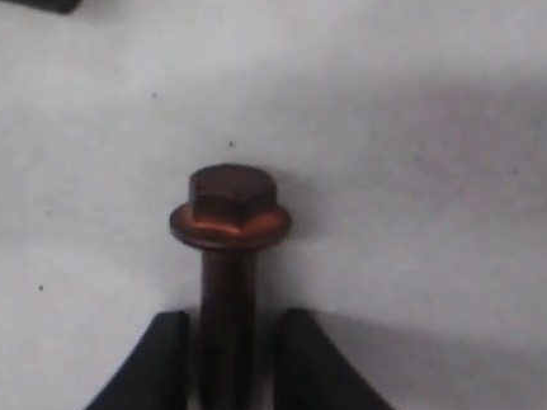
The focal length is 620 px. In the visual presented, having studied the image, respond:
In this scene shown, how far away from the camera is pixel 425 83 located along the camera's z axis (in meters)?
0.100

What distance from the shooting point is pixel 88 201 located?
0.361 ft

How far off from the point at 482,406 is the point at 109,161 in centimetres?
7.9

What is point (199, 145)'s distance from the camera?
0.347ft

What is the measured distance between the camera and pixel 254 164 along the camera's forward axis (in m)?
0.106

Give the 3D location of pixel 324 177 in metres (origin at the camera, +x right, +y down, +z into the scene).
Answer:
(0.009, -0.005, 0.106)

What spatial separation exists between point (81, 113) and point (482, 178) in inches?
2.65

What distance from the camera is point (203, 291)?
0.329ft

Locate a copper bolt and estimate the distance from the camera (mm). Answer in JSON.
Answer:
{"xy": [229, 220], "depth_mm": 91}

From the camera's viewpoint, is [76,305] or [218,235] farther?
[76,305]

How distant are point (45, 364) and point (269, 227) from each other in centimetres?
5.9

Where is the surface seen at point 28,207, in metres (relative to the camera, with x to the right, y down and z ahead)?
(-0.044, 0.001, 0.111)

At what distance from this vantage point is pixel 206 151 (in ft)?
0.348

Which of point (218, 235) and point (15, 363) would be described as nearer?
point (218, 235)

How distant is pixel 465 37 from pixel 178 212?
0.052 metres

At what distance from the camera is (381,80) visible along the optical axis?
0.101 metres

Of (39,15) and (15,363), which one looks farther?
(15,363)

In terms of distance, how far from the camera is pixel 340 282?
112 mm
